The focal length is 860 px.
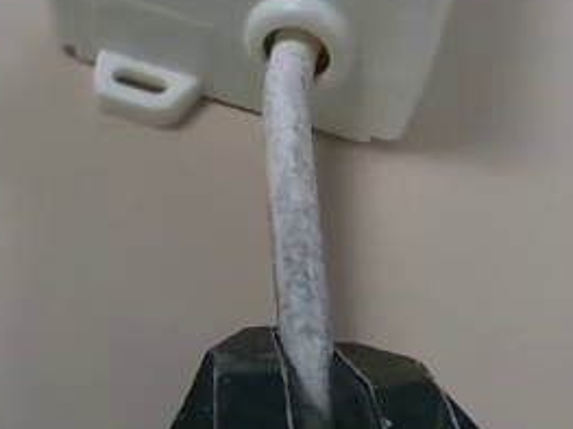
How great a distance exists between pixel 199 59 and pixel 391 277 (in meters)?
0.046

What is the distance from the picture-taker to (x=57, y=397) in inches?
4.39

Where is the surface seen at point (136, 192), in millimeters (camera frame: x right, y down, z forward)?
(-24, -3, 135)

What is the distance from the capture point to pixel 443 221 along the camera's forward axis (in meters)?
0.143

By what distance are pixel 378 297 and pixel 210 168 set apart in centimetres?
3.5

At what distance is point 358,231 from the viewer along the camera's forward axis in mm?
138

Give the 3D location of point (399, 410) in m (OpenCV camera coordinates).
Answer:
(0.010, 0.017, 0.073)

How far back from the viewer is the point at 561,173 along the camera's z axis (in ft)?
0.510

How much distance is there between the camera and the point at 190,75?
0.142 meters

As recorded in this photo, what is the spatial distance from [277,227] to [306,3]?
0.040 metres

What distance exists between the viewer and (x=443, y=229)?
14.2cm

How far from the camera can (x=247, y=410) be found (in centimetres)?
7.2

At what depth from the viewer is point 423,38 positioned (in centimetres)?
13.0

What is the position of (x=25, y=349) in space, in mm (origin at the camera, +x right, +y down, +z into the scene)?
(-36, 19, 115)

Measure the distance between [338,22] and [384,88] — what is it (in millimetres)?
14

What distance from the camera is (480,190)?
14.9 centimetres
